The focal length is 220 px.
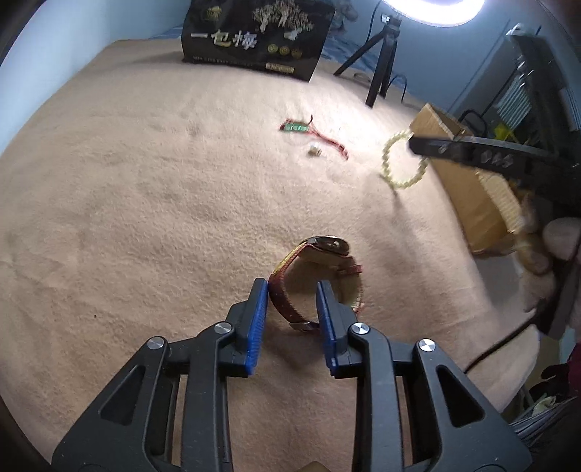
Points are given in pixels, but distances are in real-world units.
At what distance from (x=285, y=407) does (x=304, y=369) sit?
27mm

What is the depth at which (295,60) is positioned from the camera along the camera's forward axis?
288 millimetres

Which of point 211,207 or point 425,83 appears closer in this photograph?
point 211,207

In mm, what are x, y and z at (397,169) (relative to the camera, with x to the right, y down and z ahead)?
(128, -72, 244)

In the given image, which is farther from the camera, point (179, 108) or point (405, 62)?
point (405, 62)

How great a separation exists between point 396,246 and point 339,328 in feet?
0.42

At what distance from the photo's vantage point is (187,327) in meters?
0.11

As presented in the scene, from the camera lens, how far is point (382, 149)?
0.26 meters

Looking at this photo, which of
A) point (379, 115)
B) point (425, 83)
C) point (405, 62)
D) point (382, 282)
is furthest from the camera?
point (425, 83)

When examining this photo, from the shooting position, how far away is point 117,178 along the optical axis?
137mm

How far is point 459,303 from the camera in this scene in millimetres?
170

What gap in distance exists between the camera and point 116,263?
0.358 feet

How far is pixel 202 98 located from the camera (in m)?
0.22

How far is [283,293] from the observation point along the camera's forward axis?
112 millimetres

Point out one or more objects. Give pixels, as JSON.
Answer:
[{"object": "wristwatch", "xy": [320, 276]}]

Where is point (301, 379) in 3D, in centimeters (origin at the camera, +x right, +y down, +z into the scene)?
(0.6, 8.7, 10.9)

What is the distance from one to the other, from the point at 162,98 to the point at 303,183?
202 millimetres

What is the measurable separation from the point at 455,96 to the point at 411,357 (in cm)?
241.7
